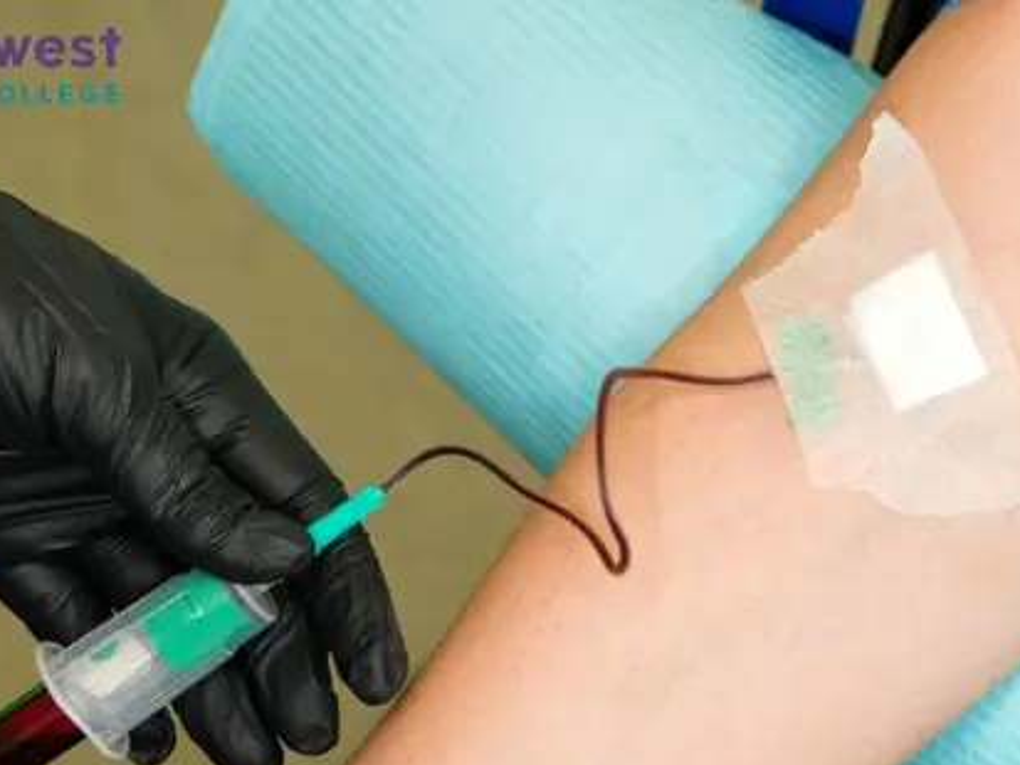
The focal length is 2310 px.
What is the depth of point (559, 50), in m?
0.520
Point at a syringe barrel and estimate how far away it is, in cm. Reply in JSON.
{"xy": [151, 655], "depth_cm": 51.0}
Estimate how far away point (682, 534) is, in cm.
46.9
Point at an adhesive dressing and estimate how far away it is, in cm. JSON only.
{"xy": [897, 351], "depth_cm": 46.4}
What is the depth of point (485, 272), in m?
0.525
